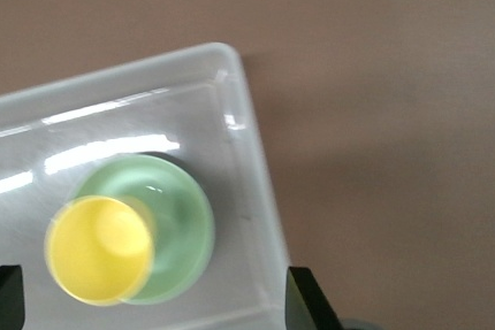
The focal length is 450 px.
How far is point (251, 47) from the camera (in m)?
0.41
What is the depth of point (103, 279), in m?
0.34
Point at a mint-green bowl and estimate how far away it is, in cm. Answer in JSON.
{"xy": [173, 219], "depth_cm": 40.5}
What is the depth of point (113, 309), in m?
0.41
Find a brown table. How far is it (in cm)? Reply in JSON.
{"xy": [387, 52], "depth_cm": 39.9}
